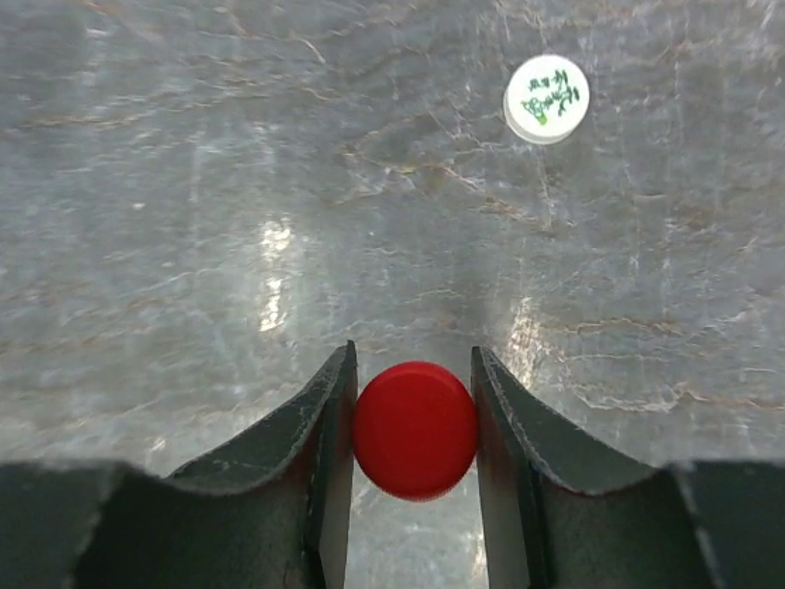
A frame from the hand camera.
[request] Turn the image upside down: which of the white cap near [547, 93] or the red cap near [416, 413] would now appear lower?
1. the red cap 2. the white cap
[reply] 2
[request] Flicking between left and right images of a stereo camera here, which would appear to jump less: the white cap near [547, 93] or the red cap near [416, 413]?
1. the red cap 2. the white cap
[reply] 2
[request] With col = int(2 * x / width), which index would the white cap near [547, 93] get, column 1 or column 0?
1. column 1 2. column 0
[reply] 1
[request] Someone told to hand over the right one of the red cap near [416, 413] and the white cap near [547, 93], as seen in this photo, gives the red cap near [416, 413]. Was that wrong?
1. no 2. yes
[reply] 2
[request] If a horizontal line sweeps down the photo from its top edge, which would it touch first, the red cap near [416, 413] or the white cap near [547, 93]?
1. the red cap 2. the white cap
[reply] 2
